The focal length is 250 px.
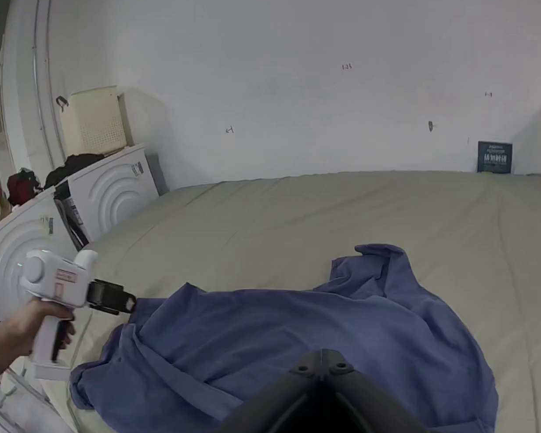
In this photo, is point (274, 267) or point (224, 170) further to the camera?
point (224, 170)

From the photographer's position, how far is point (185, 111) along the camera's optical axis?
1360mm

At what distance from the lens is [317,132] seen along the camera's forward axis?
3.633ft

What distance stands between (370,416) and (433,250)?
0.451 metres

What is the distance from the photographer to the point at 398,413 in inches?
1.96

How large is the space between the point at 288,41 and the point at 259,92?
0.280 meters

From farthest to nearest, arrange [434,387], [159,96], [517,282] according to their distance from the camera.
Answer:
[159,96]
[517,282]
[434,387]

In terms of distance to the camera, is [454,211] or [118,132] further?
[118,132]

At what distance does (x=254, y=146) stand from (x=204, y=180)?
1.409 feet

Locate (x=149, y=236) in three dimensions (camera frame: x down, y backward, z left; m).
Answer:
(0.062, -0.856, 0.447)

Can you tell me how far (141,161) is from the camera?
1448 millimetres

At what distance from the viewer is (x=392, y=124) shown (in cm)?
94.4

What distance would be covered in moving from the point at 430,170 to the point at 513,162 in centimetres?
41.3

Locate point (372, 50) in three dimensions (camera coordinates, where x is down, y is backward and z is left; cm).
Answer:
(-71.2, -84.1, -38.2)

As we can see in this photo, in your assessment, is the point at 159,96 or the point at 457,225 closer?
the point at 457,225

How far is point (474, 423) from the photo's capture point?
118 millimetres

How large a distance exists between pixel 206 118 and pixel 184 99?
0.203m

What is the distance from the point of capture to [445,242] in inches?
16.27

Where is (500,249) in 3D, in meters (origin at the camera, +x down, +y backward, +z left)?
(0.051, -0.341, -0.446)

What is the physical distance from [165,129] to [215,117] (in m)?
0.409

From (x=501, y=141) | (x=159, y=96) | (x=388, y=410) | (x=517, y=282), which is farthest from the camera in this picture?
(x=159, y=96)

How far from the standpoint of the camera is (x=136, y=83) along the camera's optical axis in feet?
4.650

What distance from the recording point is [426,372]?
19.1 cm
